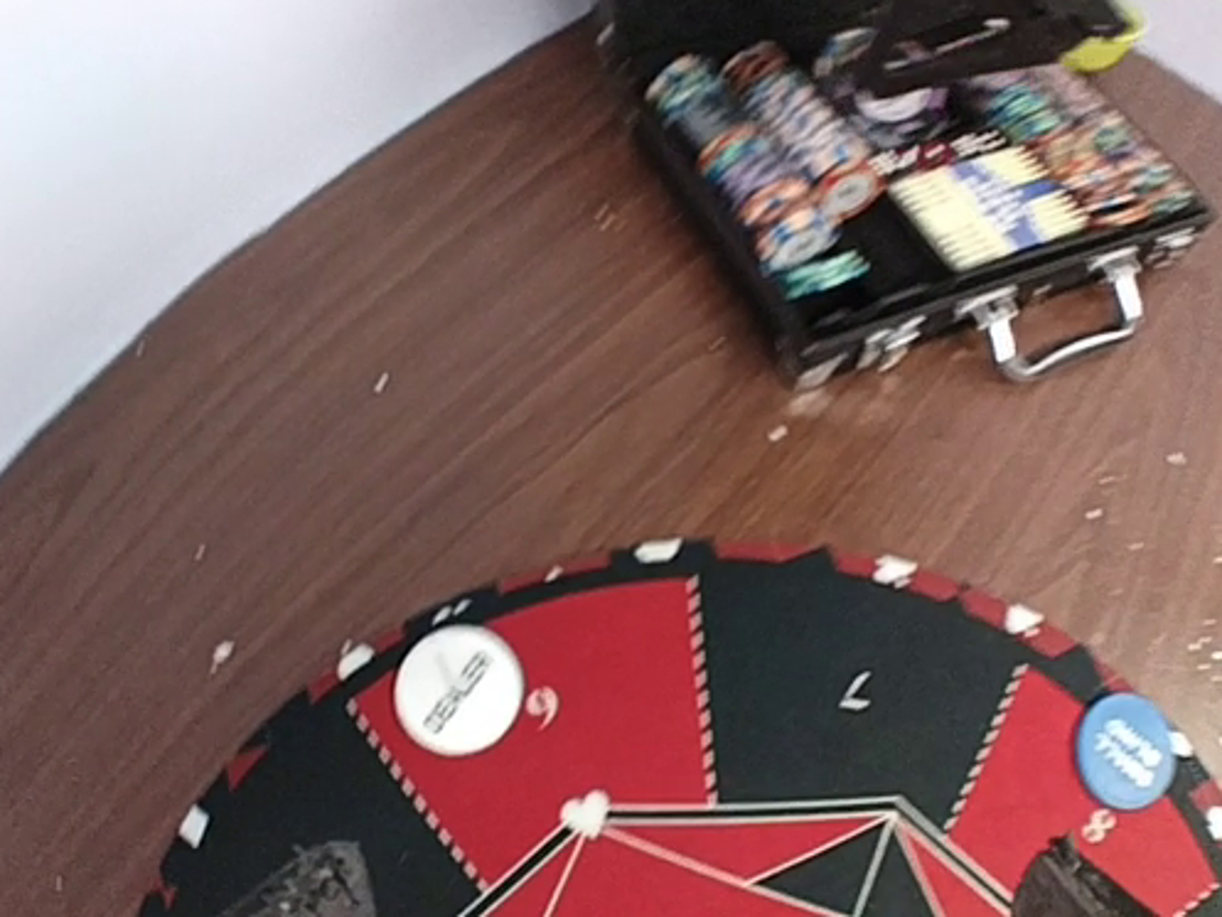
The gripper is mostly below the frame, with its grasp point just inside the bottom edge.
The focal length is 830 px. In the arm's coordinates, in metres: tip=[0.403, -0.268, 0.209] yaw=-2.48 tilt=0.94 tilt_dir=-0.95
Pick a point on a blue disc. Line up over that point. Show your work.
Blue disc: at (1122, 738)
Where the gripper would land: (670, 900)
Gap right in the picture ≈ 0.182 m
Gap up in the picture ≈ 0.052 m
Picture right, in the arm's axes = (cos(yaw), sin(yaw)) = (cos(-2.48), sin(-2.48)) = (-0.789, -0.614)
Picture up, in the arm's axes = (-sin(yaw), cos(yaw)) = (0.614, -0.789)
Move = gap right × picture right + gap up × picture up = 0.182 × (-0.789, -0.614) + 0.052 × (0.614, -0.789) = (-0.112, -0.153) m
New position = tip + move = (0.403, -0.268) + (-0.112, -0.153) = (0.291, -0.421) m
Distance to move = √((-0.112)² + (-0.153)²) = 0.190 m
Lined up already (within 0.02 m)? 0.190 ≥ 0.02, so no
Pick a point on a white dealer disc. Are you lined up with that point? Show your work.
White dealer disc: at (461, 682)
Where the gripper would land: (670, 900)
Gap right in the picture ≈ -0.079 m
Gap up in the picture ≈ 0.076 m
Picture right, in the arm's axes = (cos(yaw), sin(yaw)) = (cos(-2.48), sin(-2.48)) = (-0.789, -0.614)
Picture up, in the arm's axes = (-sin(yaw), cos(yaw)) = (0.614, -0.789)
Move = gap right × picture right + gap up × picture up = -0.079 × (-0.789, -0.614) + 0.076 × (0.614, -0.789) = (0.109, -0.011) m
New position = tip + move = (0.403, -0.268) + (0.109, -0.011) = (0.512, -0.279) m
Distance to move = √(0.109² + (-0.011)²) = 0.110 m
Lined up (within 0.02 m)? 0.110 ≥ 0.02, so no
